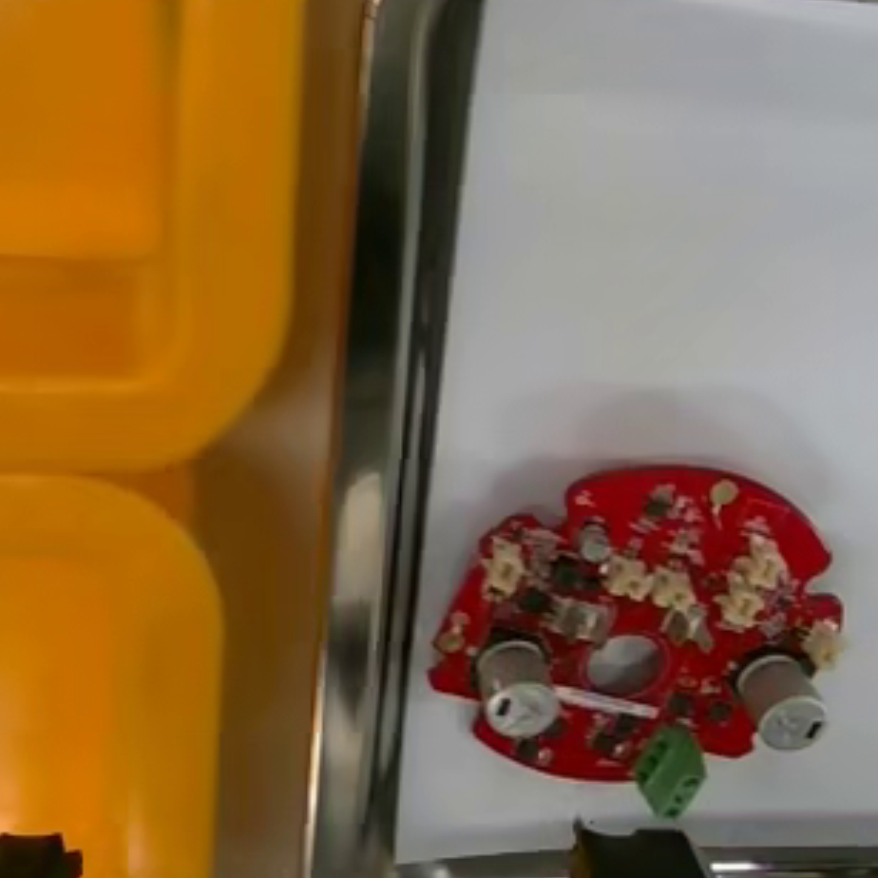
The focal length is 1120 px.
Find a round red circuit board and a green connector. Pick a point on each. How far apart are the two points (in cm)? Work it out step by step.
Round red circuit board: pixel (639, 605), depth ~ 24.9 cm
Green connector: pixel (671, 771), depth ~ 26.1 cm
Gap in the image plane ~ 4.3 cm
Depth gap = 26.1 - 24.9 = 1.2 cm
Distance = sqrt(gap in the image plane**2 + depth gap**2) = sqrt(4.3**2 + 1.2**2) = 4.5 cm
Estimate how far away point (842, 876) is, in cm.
28.9
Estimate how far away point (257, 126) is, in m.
0.161
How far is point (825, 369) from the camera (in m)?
0.252
